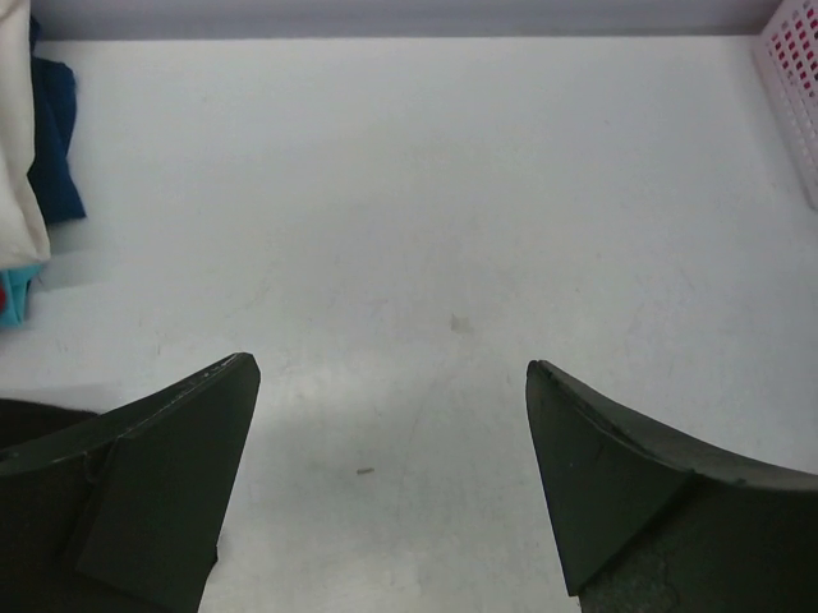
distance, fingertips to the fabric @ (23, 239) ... 27.7 cm
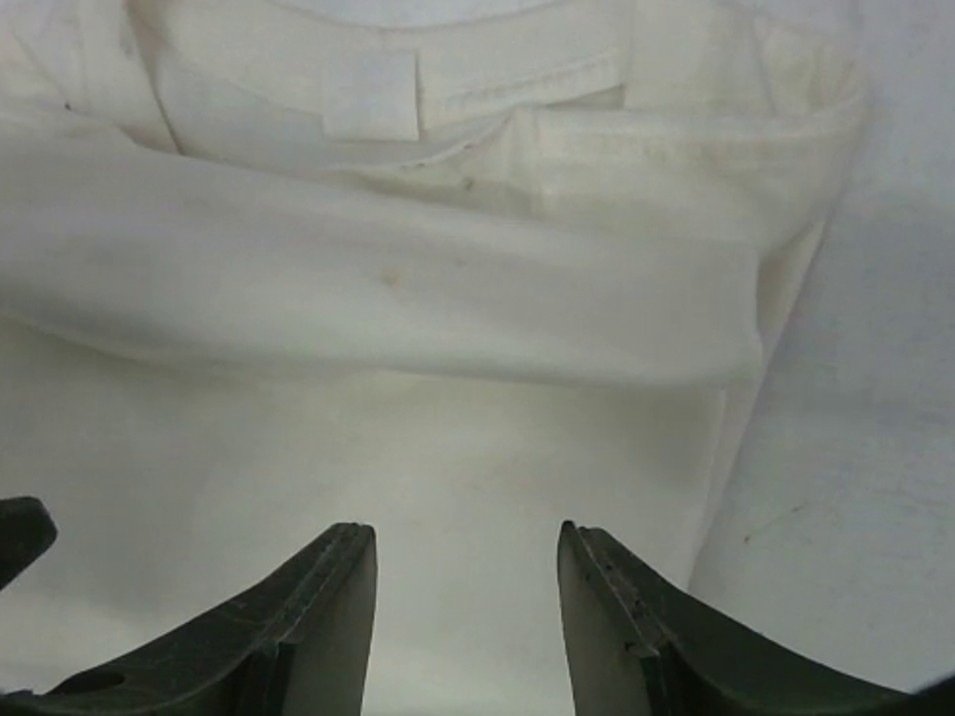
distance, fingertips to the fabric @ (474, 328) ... 5.7 cm
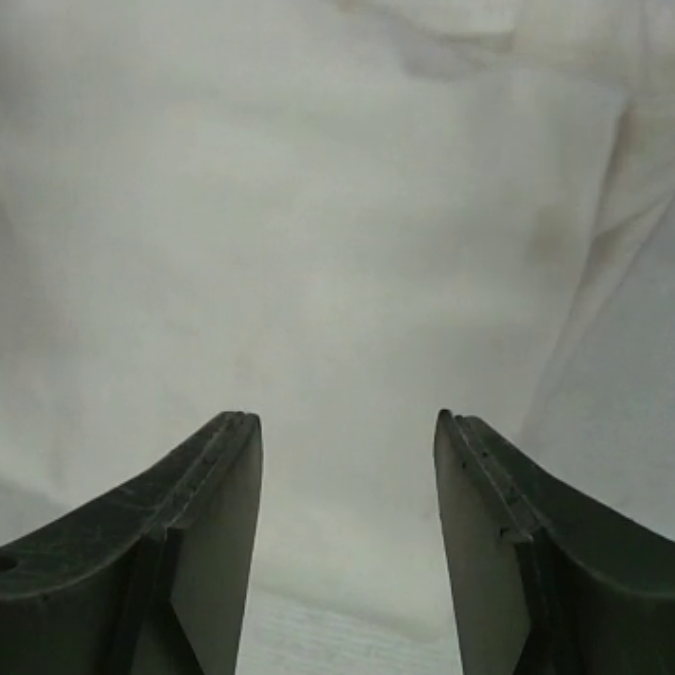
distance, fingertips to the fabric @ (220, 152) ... 13.9 cm
